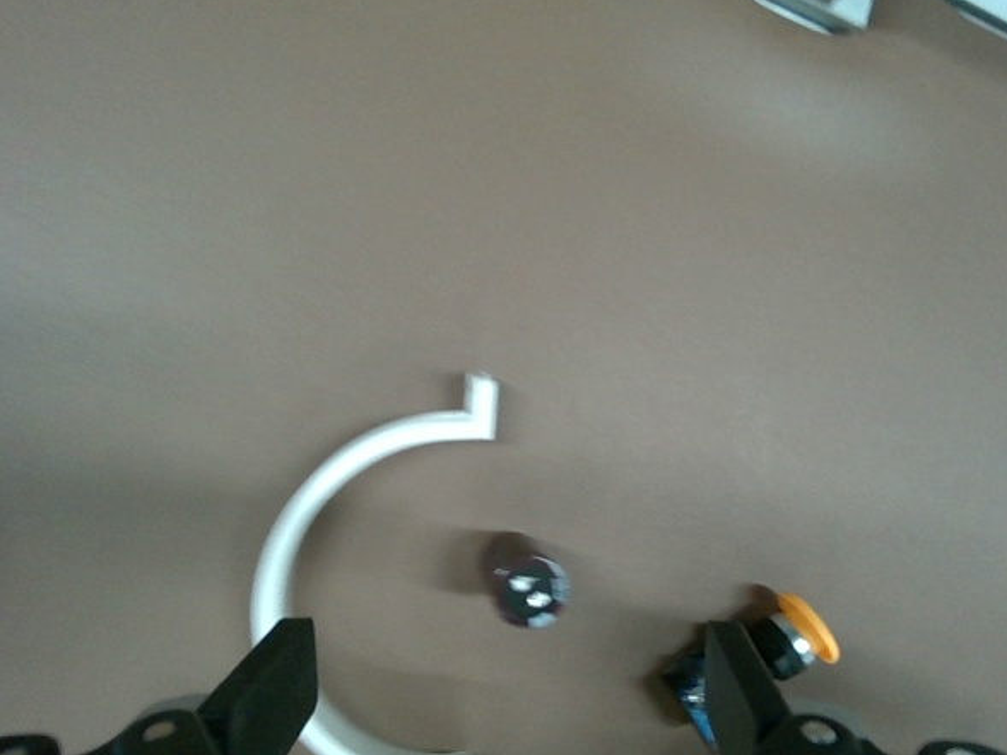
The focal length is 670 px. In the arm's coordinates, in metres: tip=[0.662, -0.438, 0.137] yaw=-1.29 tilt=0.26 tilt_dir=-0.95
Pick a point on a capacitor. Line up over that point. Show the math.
Capacitor: at (527, 581)
Where the gripper would land: (456, 548)
Offset right in the image ≈ 0.022 m
Offset up in the image ≈ -0.005 m
Image right, in the arm's axes = (cos(yaw), sin(yaw)) = (cos(-1.29), sin(-1.29)) = (0.277, -0.961)
Image up, in the arm's axes = (-sin(yaw), cos(yaw)) = (0.961, 0.277)
Move = offset right * image right + offset up * image up = 0.022 * (0.277, -0.961) + (-0.005) * (0.961, 0.277) = (0.001, -0.023) m
Goal = tip + move = (0.662, -0.438) + (0.001, -0.023) = (0.663, -0.461) m
Length of the move = sqrt(0.001^2 + (-0.023)^2) = 0.023 m
Already lined up (within 0.02 m)? 0.023 >= 0.02, so no
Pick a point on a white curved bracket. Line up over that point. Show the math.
White curved bracket: at (313, 499)
Where the gripper would land: (456, 548)
Offset right in the image ≈ -0.057 m
Offset up in the image ≈ 0.028 m
Image right, in the arm's axes = (cos(yaw), sin(yaw)) = (cos(-1.29), sin(-1.29)) = (0.277, -0.961)
Image up, in the arm's axes = (-sin(yaw), cos(yaw)) = (0.961, 0.277)
Move = offset right * image right + offset up * image up = -0.057 * (0.277, -0.961) + 0.028 * (0.961, 0.277) = (0.011, 0.063) m
Goal = tip + move = (0.662, -0.438) + (0.011, 0.063) = (0.673, -0.375) m
Length of the move = sqrt(0.011^2 + 0.063^2) = 0.064 m
Already lined up (within 0.02 m)? 0.064 >= 0.02, so no
